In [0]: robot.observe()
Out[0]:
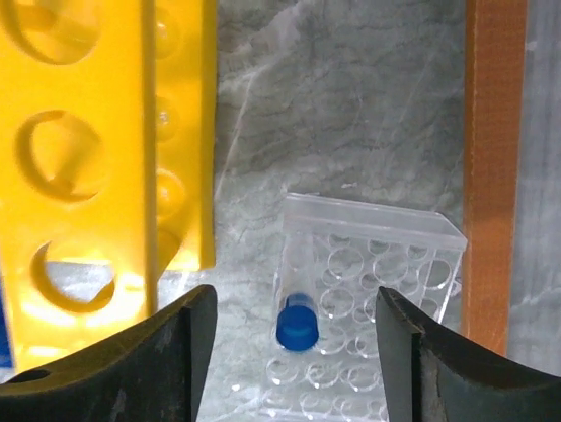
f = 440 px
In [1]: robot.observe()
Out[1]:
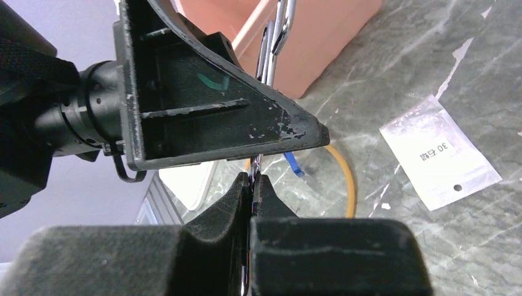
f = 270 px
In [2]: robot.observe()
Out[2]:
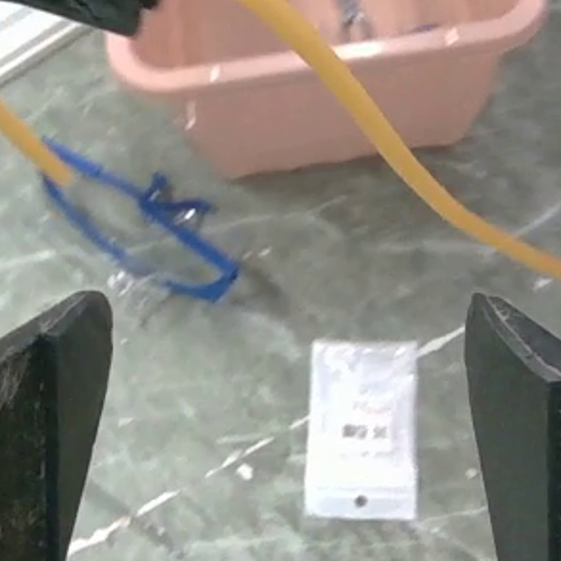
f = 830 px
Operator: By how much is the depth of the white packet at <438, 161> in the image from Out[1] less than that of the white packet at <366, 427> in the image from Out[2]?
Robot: 21.6 centimeters
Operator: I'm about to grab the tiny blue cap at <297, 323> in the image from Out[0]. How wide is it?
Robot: 1.2 centimeters
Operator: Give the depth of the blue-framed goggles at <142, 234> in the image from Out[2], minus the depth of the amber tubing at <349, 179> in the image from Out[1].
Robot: 22.2 centimeters
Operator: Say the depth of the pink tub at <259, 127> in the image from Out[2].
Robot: 45.0 centimeters
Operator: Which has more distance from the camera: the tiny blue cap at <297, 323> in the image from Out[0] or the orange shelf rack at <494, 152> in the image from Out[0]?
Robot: The orange shelf rack
